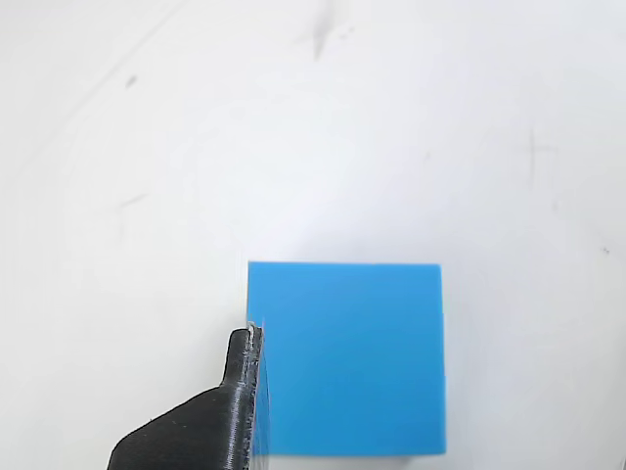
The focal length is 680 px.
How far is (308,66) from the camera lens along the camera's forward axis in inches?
11.11

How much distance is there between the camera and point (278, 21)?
29.2 cm

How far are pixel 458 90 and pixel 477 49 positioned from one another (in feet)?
0.085

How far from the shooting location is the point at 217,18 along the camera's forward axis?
293 millimetres

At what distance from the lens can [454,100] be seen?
0.276 metres

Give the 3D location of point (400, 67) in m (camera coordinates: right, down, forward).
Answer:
(0.030, -0.073, 0.282)

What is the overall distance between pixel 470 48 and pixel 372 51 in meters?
0.045

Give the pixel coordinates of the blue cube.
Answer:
(347, 357)

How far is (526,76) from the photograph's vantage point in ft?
0.921

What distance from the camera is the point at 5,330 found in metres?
0.242

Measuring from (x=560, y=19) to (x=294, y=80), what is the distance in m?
0.134

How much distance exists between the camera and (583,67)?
0.932 feet

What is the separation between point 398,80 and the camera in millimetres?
279

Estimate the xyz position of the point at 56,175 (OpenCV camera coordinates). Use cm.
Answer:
(-11.7, -2.6, 26.4)

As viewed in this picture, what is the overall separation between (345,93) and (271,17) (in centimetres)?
5.5
